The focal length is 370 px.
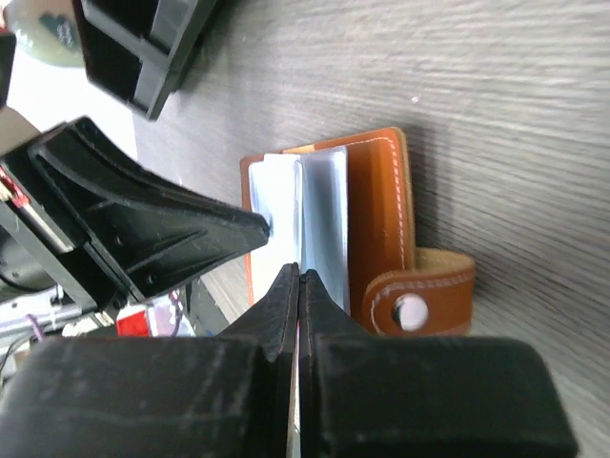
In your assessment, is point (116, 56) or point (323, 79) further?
point (116, 56)

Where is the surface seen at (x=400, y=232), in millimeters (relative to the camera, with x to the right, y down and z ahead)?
(32, 1, 126)

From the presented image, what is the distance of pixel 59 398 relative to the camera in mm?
31

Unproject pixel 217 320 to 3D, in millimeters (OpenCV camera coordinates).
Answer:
(-95, 98, 399)

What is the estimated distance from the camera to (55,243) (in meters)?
0.180

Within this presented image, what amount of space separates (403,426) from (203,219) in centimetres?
18.6

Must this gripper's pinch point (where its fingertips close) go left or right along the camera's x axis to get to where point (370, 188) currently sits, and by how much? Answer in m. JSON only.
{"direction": "right", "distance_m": 0.026}

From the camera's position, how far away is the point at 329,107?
168 millimetres

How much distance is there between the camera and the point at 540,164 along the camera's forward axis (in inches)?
3.76

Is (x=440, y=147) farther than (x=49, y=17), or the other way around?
(x=49, y=17)

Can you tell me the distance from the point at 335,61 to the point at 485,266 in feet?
0.340

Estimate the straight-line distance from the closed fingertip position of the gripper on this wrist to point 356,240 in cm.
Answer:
2.6

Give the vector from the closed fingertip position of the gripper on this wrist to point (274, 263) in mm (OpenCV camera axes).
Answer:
(-15, 2, 67)

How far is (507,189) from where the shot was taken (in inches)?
4.10

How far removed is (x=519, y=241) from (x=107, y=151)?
0.200 meters

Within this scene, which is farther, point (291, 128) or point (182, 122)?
point (182, 122)

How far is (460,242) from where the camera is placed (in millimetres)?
121

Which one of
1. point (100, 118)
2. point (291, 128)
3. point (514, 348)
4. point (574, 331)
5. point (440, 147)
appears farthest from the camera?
point (100, 118)

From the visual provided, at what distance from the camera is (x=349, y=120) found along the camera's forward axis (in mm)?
158

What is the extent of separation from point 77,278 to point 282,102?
0.141 m

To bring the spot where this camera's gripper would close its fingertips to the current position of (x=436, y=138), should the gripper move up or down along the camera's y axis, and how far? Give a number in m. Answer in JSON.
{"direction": "up", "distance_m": 0.047}

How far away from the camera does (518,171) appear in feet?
0.331

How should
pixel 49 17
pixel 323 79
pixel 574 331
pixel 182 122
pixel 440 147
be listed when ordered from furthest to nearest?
1. pixel 49 17
2. pixel 182 122
3. pixel 323 79
4. pixel 440 147
5. pixel 574 331

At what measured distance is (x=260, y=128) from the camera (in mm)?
231

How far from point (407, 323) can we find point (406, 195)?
0.042 meters

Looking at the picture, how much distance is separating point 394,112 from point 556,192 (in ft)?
0.203

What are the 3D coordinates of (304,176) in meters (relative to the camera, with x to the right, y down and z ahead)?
(-0.001, -0.023, 0.166)
